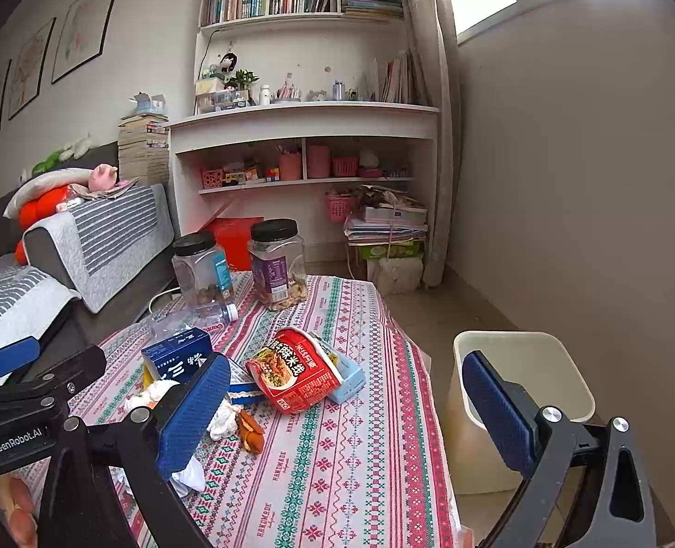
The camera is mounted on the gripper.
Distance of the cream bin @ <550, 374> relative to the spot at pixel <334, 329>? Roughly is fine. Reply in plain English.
The distance of the spot at pixel <334, 329> from the cream bin @ <550, 374> is about 0.42 m.

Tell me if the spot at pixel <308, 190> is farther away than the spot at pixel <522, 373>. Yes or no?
Yes.

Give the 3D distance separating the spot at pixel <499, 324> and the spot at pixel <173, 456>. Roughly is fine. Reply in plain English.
Going straight from the spot at pixel <499, 324> to the spot at pixel <173, 456> covers 0.97 m.

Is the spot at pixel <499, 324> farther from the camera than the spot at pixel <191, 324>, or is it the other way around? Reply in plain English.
Depth comparison of the spot at pixel <499, 324> and the spot at pixel <191, 324>: the farther is the spot at pixel <499, 324>.

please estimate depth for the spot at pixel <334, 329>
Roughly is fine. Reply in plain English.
From the viewpoint of this photo, the spot at pixel <334, 329> is 0.49 m away.

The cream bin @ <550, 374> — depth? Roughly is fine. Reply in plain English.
Relative to the camera, the cream bin @ <550, 374> sits at a depth of 0.40 m.

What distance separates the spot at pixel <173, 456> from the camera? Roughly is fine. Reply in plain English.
In this image, the depth of the spot at pixel <173, 456> is roughly 0.06 m.

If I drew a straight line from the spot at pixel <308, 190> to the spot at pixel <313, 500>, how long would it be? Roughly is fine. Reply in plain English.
The straight-line distance between the spot at pixel <308, 190> and the spot at pixel <313, 500> is 1.32 m.

